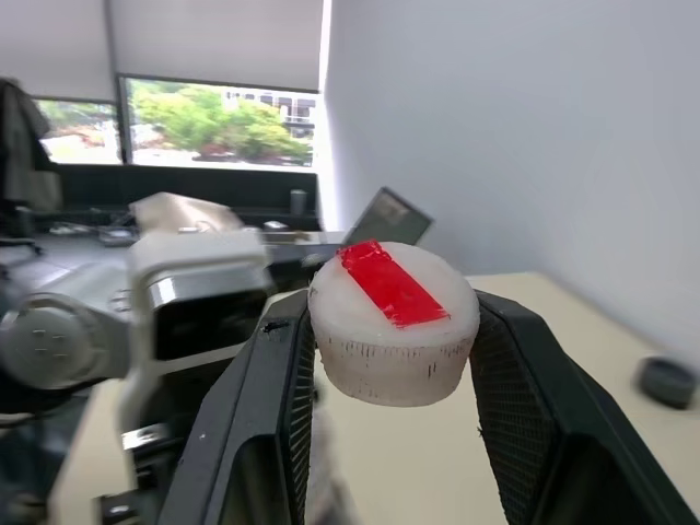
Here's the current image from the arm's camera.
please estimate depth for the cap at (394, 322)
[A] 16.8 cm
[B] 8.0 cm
[B]
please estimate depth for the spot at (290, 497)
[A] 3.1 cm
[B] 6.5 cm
[B]
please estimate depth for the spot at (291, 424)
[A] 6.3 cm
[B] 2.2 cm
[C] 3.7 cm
[A]
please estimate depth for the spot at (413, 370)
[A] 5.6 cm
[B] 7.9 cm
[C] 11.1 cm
[B]
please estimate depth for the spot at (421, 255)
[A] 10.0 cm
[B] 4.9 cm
[A]
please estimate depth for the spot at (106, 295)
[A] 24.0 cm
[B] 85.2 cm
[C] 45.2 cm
[A]
